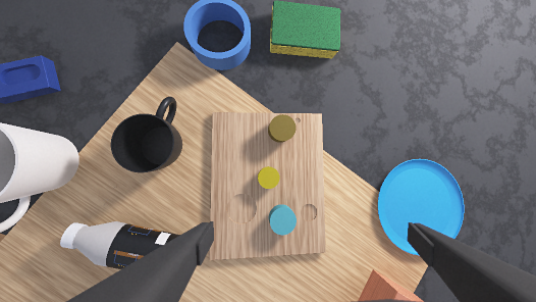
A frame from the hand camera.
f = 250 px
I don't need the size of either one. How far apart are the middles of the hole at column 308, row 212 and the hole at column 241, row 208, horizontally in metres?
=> About 0.103 m
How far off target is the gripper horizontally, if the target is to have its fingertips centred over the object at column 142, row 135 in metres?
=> About 0.165 m
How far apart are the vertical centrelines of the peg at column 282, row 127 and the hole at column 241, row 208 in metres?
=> About 0.132 m
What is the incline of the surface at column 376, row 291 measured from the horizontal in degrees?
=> About 90 deg
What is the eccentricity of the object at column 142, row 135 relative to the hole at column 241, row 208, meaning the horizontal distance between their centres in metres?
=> About 0.153 m
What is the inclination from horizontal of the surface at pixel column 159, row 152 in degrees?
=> About 0 deg
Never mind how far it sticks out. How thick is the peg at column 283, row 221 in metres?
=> About 0.038 m
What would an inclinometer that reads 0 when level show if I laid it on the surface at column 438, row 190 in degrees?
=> About 0 deg
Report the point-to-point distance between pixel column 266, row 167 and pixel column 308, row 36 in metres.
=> About 0.214 m
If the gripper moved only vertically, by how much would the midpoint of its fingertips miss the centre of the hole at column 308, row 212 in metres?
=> About 0.084 m
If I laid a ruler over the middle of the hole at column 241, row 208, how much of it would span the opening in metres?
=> About 0.044 m
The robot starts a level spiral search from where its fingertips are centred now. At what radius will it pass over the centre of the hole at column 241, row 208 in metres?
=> About 0.057 m
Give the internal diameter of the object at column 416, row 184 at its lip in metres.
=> About 0.153 m
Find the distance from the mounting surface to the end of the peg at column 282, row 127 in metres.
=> About 0.033 m
